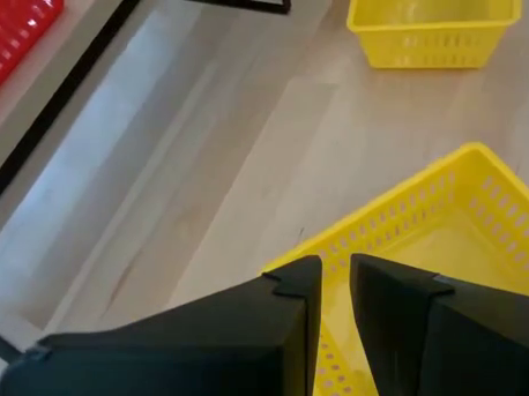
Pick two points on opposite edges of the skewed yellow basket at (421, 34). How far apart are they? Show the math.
Physical span ≈ 10.3 cm
Opposite edges: (357, 34), (503, 34)
Apparent span = 503 − 357 = 146 px
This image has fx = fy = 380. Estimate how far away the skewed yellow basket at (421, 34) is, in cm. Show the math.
Depth = focal length × physical span ÷ apparent span = 380 × 10.3 ÷ 146 = 26.8 cm
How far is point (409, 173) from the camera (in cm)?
28.6
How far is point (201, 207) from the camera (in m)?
0.31
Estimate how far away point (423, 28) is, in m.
0.27
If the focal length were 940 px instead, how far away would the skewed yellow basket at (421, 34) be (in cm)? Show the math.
Depth = focal length × physical span ÷ apparent span = 940 × 10.3 ÷ 146 = 66.3 cm
